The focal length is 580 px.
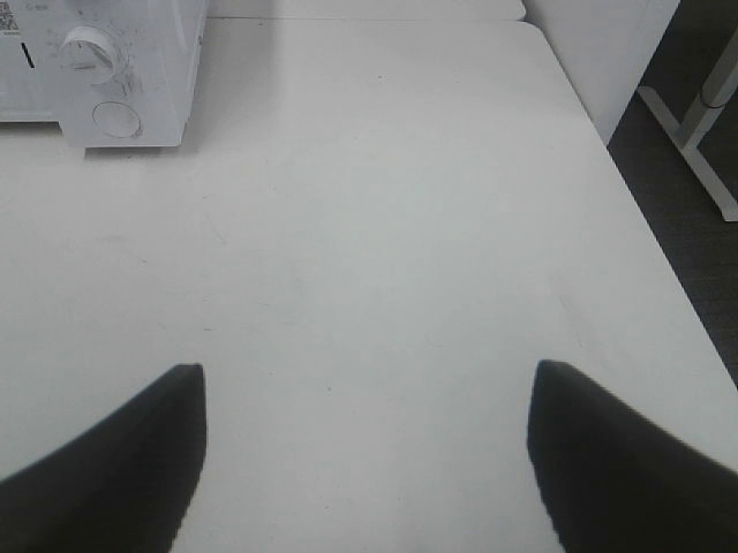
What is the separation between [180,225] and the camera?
0.467 meters

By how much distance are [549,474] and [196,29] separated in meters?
0.576

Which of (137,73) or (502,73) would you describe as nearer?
(137,73)

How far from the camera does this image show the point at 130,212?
1.547 feet

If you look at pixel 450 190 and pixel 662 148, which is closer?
pixel 450 190

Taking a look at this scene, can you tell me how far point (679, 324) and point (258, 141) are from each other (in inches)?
15.14

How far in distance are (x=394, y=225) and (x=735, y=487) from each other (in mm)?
410

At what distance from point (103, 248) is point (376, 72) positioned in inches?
13.21

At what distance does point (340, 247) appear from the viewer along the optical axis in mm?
462

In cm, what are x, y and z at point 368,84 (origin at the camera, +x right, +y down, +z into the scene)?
(0.0, -17.8, 60.5)

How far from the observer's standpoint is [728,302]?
1.360 meters

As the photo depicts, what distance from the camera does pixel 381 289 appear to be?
437 millimetres

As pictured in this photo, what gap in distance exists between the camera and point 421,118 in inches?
22.71

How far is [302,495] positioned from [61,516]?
0.296 metres

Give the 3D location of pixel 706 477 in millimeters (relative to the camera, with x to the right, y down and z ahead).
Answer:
(44, 29, 76)

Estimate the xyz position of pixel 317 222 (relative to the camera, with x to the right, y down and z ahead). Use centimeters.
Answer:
(-4.2, -2.6, 47.6)

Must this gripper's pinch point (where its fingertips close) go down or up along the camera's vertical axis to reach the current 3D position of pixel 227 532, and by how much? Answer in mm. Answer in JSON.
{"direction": "down", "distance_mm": 125}

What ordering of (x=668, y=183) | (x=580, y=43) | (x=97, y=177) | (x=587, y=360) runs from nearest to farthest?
1. (x=587, y=360)
2. (x=97, y=177)
3. (x=580, y=43)
4. (x=668, y=183)

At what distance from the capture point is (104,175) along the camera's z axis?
1.627ft

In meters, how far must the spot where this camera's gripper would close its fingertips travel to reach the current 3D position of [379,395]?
0.269

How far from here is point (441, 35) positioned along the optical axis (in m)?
0.677

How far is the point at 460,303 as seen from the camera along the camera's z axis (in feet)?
1.422

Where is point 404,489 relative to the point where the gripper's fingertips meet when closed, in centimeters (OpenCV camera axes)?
(2.1, 10.9, 22.6)

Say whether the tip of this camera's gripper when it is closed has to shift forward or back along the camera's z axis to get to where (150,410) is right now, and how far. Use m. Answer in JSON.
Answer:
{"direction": "back", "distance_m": 0.027}

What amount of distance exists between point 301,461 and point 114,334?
15.9cm

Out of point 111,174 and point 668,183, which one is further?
point 668,183

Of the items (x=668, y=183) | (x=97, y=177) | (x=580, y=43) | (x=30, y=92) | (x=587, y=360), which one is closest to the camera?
(x=587, y=360)
